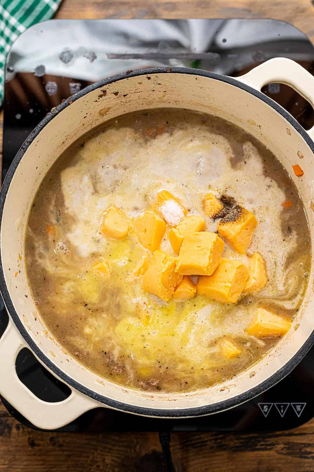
Depth to the point at (254, 167), please. In mm, please. Tell me briefly.
In camera coordinates, the point at (254, 167) has a depth of 484mm.
Report the point-to-point distance between the point at (61, 53) and the cube of cheese at (224, 281). In mm, please. Tell me briefly.
The distance from the point at (61, 53) to the cube of cheese at (224, 281) is 211mm.
Estimate the camera's range to the point at (214, 217). In mm, please. Tell me briefly.
The camera sees the point at (214, 217) at a depth of 475mm.
The point at (61, 53) — depth? In mm, please. Tell me briefly.
The estimated depth of the point at (61, 53) from the camera is 480mm.
what depth is the point at (27, 275) at
In mm, please. Tell me briefly.
From where the picture was taken, the point at (27, 275) is about 477mm away.
Looking at this photo, what's the depth of the cube of cheese at (224, 281)? In mm, please. Tell me briefly.
Along the camera's viewing axis, the cube of cheese at (224, 281) is 454mm out.
